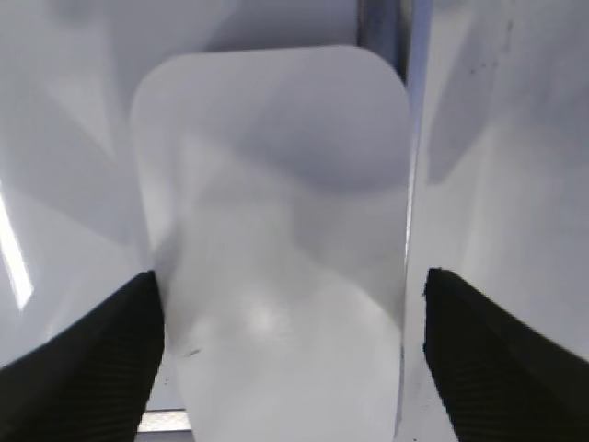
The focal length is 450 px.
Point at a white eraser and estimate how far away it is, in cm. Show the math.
Pixel: (276, 231)
Edge pixels: (152, 244), (404, 244)
Apparent span = 404 - 152 = 252 px
Real span ≈ 6.3 cm
Distance from the camera = focal length * real span / apparent span = 450 * 6.3 / 252 = 11.2 cm
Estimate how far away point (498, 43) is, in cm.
13.1
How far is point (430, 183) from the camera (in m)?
0.149
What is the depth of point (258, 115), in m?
0.104
